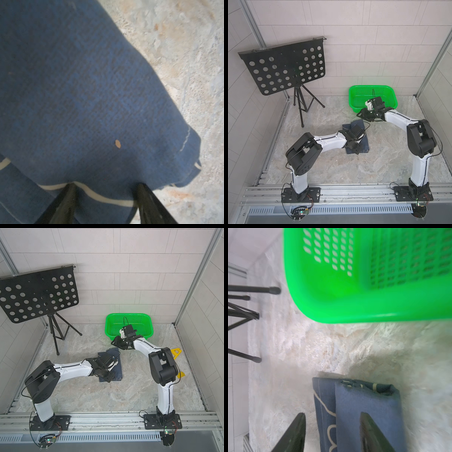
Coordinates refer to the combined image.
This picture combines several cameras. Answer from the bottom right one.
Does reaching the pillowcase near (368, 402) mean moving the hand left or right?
right
